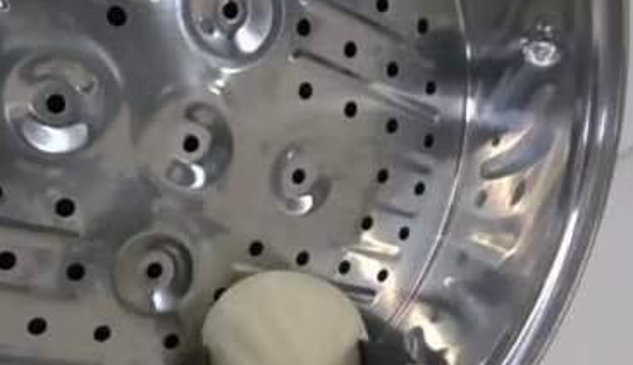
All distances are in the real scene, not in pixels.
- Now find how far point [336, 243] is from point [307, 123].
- Roughly 5.8 centimetres
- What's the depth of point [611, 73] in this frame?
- Roughly 22.7 centimetres
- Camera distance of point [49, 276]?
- Roughly 19.5 centimetres
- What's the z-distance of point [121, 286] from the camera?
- Roughly 21.0 centimetres
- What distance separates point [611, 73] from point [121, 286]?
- Roughly 20.3 centimetres
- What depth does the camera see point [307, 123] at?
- Roughly 24.1 centimetres
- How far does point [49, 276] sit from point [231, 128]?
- Roughly 8.8 centimetres
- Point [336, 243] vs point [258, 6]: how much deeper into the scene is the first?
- Roughly 4.0 centimetres
